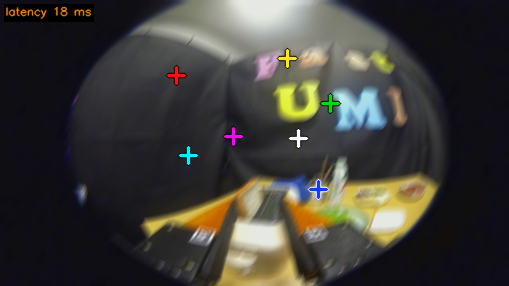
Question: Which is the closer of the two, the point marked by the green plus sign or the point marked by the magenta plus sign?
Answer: point marked by the green plus sign

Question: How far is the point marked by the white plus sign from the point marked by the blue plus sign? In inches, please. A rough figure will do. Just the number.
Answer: 17

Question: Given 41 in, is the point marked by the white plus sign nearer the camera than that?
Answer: yes

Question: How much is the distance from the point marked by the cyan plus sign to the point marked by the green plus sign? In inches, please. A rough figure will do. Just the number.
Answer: 39

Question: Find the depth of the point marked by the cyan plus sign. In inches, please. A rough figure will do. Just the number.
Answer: 30

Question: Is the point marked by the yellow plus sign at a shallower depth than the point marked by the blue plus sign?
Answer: no

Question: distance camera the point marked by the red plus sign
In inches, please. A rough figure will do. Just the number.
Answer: 24

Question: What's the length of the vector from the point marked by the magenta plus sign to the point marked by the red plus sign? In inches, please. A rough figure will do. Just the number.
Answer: 28

